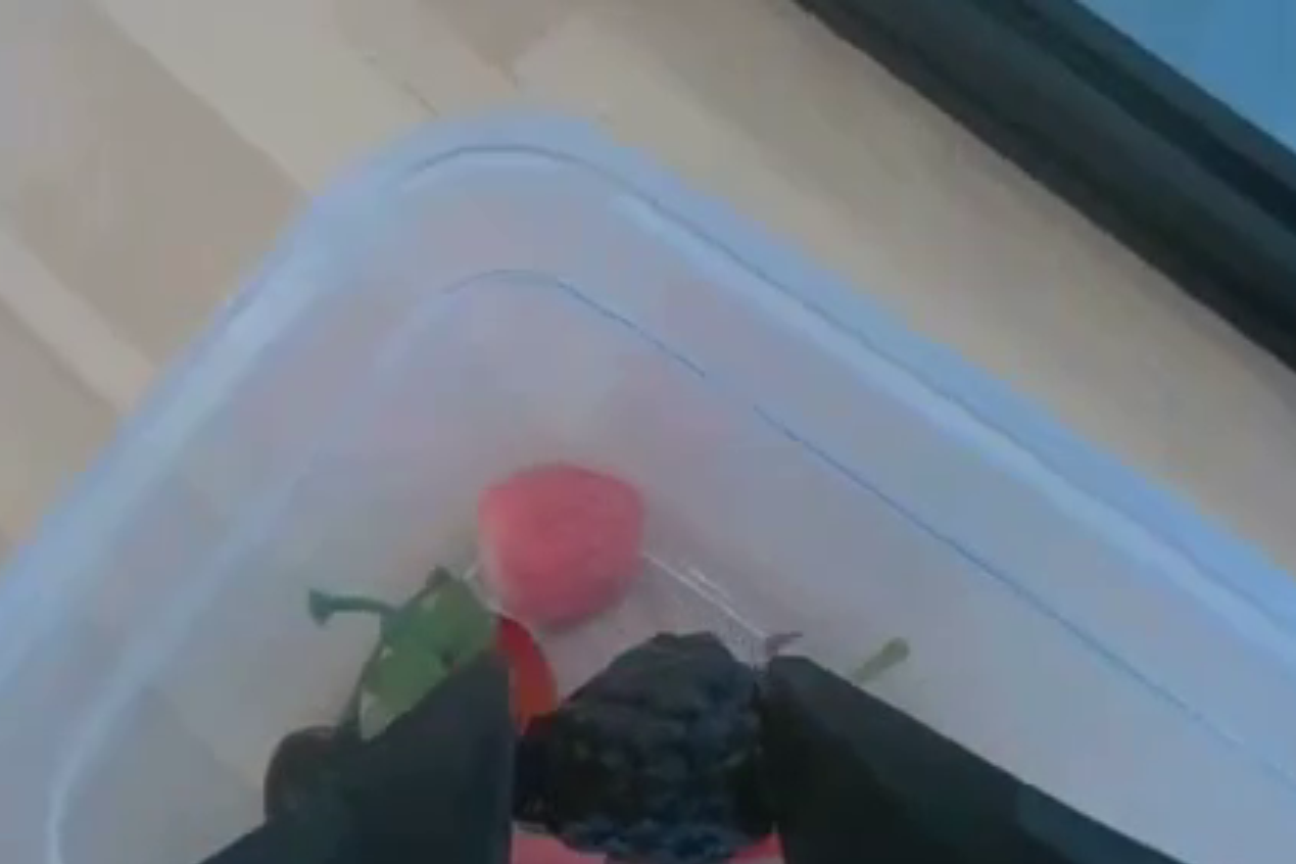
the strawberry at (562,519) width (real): 0.029 m
